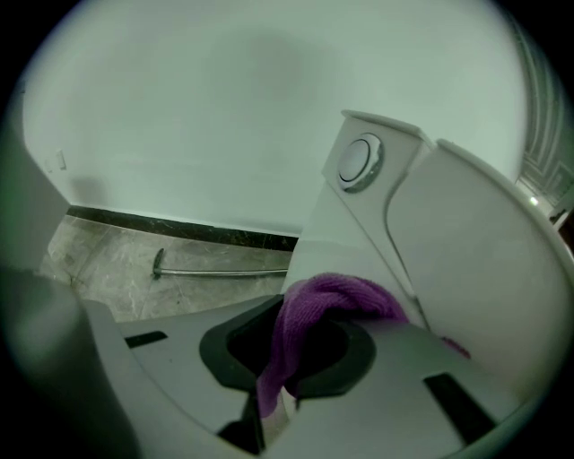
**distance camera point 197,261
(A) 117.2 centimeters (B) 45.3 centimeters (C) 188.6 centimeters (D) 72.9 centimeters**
B

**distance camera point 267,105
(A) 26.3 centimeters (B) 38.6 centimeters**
A

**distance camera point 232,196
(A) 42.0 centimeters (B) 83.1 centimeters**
A

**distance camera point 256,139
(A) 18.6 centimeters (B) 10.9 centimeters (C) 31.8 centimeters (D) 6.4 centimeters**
C

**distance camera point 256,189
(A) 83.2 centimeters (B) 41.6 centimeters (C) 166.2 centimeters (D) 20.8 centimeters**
B

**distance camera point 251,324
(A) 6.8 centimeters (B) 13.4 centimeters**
A

